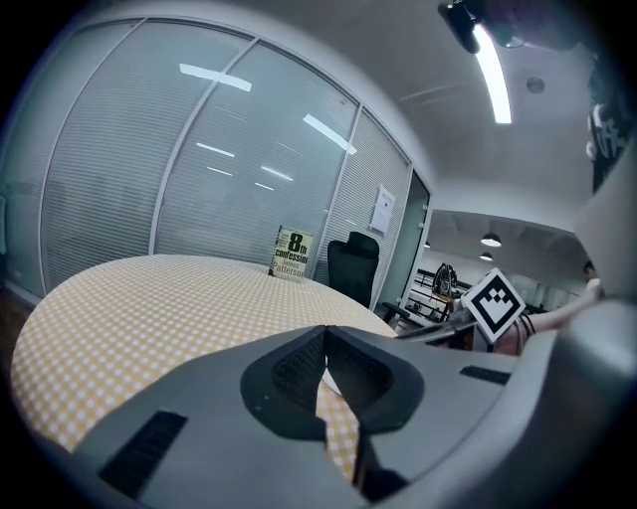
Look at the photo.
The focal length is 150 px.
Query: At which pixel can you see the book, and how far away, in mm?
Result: (294, 255), 703mm
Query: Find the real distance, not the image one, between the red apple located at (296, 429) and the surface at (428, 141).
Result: Can't see any red apple.
